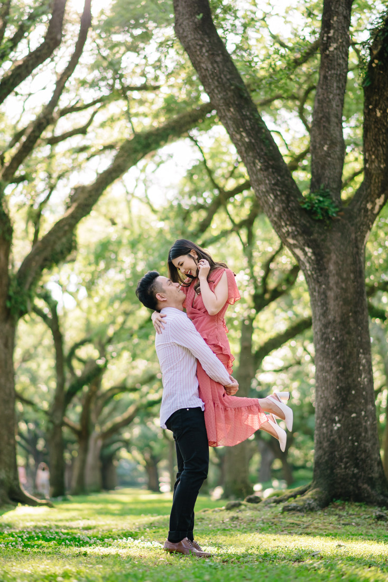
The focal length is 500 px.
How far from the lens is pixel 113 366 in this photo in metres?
24.7

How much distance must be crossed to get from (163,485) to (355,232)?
223 feet

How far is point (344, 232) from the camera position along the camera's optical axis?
720 cm

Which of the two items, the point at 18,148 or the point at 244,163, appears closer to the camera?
the point at 244,163

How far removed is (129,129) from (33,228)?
5.41m

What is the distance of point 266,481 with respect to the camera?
34.6 metres

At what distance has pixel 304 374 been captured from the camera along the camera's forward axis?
2370cm

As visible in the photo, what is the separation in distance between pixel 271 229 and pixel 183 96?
5017 millimetres

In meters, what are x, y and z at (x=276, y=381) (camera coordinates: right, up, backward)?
(4.18, -4.59, -25.52)

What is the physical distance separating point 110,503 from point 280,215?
12.0 meters

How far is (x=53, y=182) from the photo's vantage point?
13727 millimetres

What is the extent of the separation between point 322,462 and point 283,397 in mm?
2577

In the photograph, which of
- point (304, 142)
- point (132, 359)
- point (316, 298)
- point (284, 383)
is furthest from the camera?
point (284, 383)

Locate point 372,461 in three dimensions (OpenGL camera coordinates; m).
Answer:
(2.34, -2.23, -6.58)

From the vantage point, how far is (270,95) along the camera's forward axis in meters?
10.1

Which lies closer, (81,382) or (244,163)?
(244,163)

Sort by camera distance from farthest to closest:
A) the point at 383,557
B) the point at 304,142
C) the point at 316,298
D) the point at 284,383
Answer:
the point at 284,383
the point at 304,142
the point at 316,298
the point at 383,557

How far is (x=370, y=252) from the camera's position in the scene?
13.4 meters

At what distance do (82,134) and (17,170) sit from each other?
3.56 meters

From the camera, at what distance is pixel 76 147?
1402 centimetres

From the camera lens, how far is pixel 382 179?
736cm

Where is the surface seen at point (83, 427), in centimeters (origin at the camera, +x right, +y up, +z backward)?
(-490, -604, -2217)

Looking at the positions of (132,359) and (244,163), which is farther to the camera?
(132,359)
